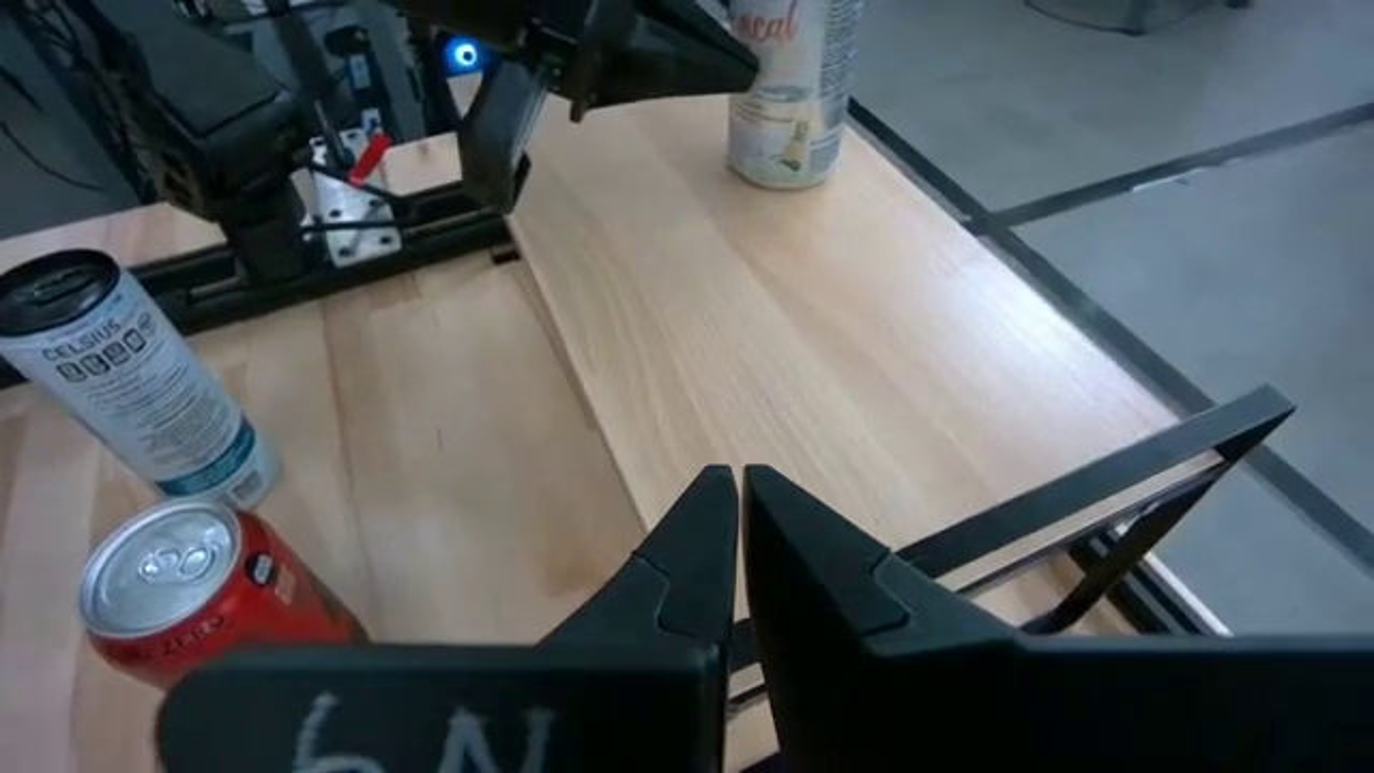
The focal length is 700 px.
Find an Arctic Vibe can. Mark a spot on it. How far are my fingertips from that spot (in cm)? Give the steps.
Where the fingertips would meet: at (751, 501), depth: about 10.9 cm
Arctic Vibe can: at (93, 342), depth: about 29.5 cm
Forward = object depth - fingertip depth = 29.5 - 10.9 = 18.6 cm
Right of the fingertips: about -26.2 cm
Down from the fingertips: about -3.5 cm
Total distance = sqrt(forward^2 + right^2 + down^2) = sqrt(18.6^2 + (-26.2)^2 + (-3.5)^2) = 32.3 cm
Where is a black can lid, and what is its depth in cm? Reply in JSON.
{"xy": [54, 288], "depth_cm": 29.7}
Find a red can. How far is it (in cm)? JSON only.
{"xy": [198, 587], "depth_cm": 24.4}
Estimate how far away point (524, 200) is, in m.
0.35
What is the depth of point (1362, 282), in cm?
172.7
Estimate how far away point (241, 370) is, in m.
0.47
